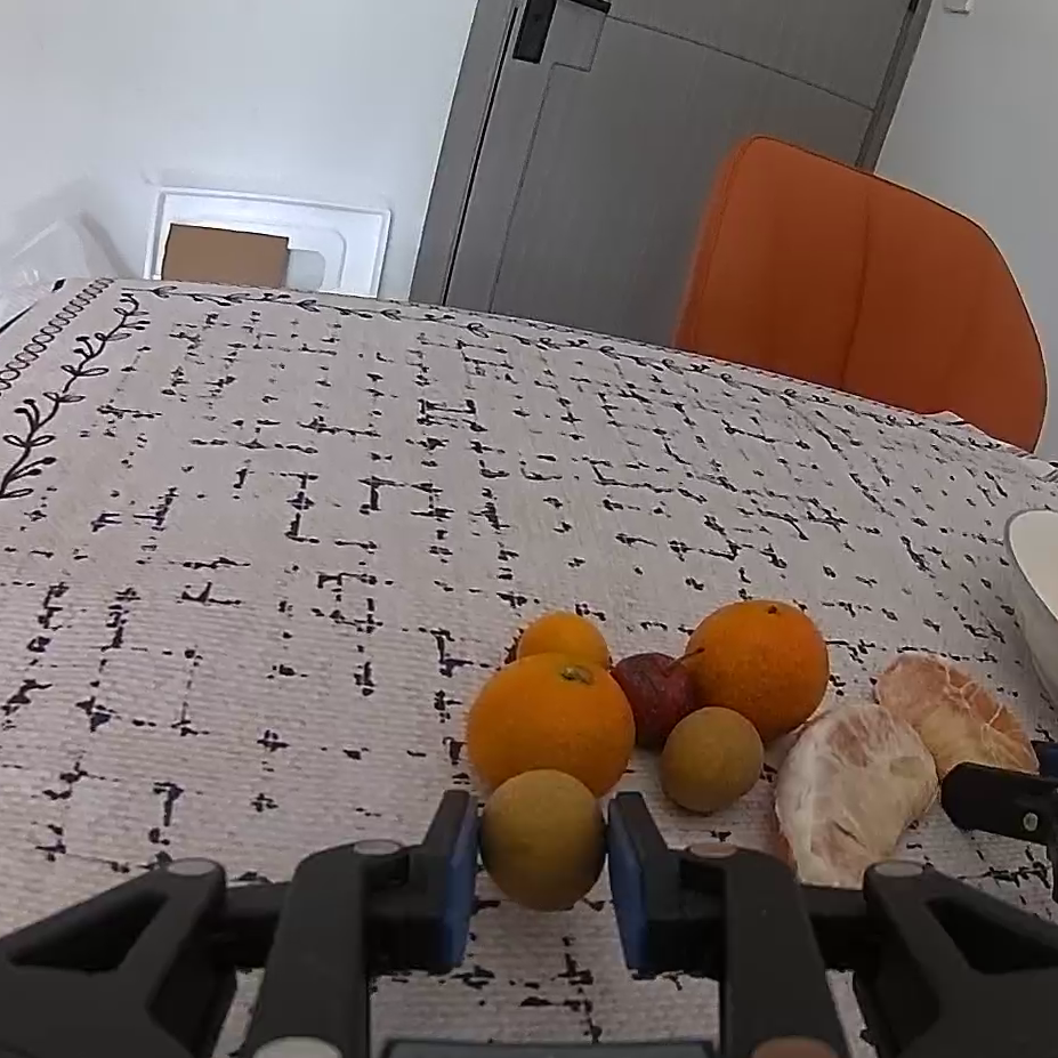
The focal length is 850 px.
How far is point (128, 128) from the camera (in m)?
1.295
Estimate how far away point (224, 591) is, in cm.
22.7
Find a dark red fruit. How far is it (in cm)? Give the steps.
Position in the image: (660, 692)
Opposite edges: (644, 653), (671, 729)
Size in pixels = √((671 - 644)² + (729 - 653)²) = 81 px
Real size ≈ 2.2 cm
Distance = focal length × real size / size in pixels = 850 × 2.2 / 81 = 23.1 cm
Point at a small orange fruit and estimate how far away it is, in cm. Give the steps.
Position in the image: (558, 712)
Opposite edges: (468, 714), (634, 729)
Size in pixels = √((634 - 468)² + (729 - 714)²) = 167 px
Real size ≈ 3.8 cm
Distance = focal length × real size / size in pixels = 850 × 3.8 / 167 = 19.3 cm
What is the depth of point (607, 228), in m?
1.596
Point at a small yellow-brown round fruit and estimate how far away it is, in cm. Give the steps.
Position in the image: (540, 825)
Opposite edges: (543, 769), (543, 910)
Size in pixels = 910 - 769 = 141 px
Real size ≈ 2.3 cm
Distance = focal length × real size / size in pixels = 850 × 2.3 / 141 = 13.9 cm
